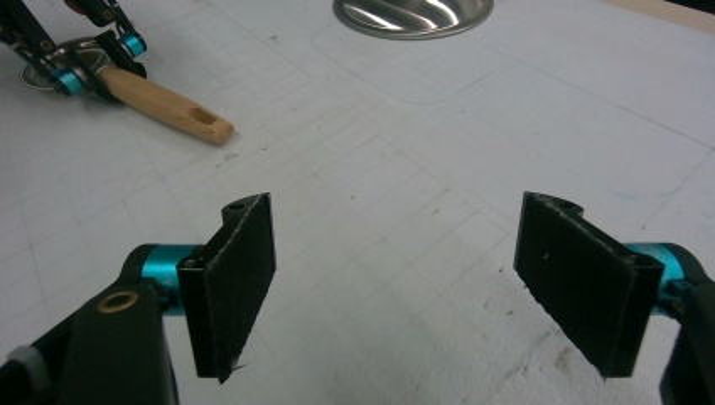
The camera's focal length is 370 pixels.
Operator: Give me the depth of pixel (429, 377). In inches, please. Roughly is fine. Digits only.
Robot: 6
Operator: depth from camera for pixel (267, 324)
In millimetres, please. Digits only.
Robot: 158
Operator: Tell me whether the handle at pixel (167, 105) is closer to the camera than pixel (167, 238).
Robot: no
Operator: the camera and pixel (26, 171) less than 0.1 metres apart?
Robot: no
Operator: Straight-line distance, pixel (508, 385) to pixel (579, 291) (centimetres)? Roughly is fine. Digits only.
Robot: 8
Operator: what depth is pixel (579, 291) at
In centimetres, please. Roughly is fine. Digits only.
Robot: 8
